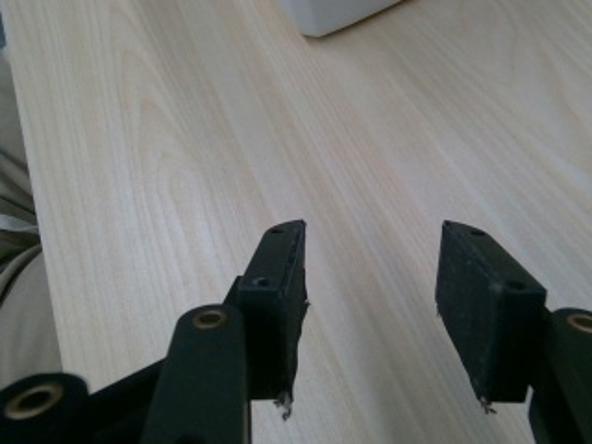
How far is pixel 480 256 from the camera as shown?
0.078 meters

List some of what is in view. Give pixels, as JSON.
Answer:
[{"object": "box", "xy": [333, 15]}]

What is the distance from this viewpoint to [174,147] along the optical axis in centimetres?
21.0

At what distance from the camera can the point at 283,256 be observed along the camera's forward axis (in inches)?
3.35

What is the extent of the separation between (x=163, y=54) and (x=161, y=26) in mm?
22

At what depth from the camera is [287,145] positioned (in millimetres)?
196

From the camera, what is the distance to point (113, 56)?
0.796 ft

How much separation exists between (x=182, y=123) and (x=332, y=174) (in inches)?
3.39

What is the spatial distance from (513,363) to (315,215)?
11.8 cm

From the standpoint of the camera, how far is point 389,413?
145 millimetres

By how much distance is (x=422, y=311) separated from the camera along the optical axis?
0.508ft

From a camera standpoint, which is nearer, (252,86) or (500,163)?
(500,163)

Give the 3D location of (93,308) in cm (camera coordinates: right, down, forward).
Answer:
(-9.0, 3.8, 18.8)

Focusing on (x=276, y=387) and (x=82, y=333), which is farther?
(x=82, y=333)

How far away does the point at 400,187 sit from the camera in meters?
0.175

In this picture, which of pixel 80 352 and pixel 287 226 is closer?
pixel 287 226

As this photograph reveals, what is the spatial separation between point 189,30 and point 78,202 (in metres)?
0.114

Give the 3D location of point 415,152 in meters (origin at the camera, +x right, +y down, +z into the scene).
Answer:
(0.055, -0.032, 0.180)
